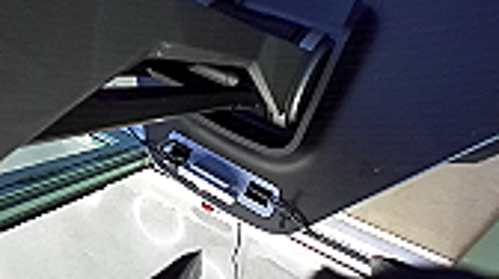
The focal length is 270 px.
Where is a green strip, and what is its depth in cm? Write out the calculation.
Location: (66, 185)
Opposite edges: (61, 159), (76, 198)
Apparent size = √((76 - 61)² + (198 - 159)²) = 42 px
Real size ≈ 11.7 cm
Depth = focal length · real size / apparent size = 270 · 11.7 / 42 = 75.2 cm
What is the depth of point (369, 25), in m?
0.314
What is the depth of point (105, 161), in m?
0.792
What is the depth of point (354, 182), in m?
0.349
